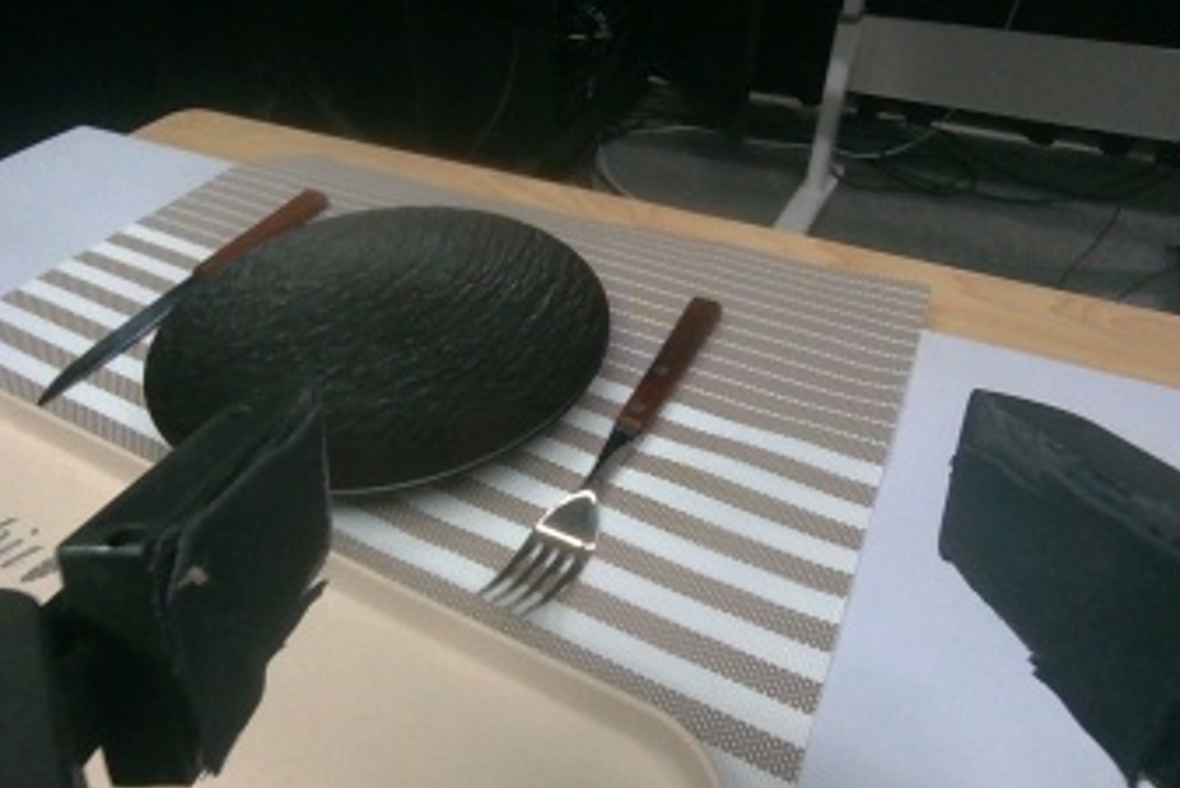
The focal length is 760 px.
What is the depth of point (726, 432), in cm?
32.4
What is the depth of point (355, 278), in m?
0.398
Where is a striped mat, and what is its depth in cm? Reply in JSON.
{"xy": [800, 495], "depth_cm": 29.8}
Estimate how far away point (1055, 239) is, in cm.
158.4
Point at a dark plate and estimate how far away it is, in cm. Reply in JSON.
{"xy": [397, 344], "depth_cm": 36.3}
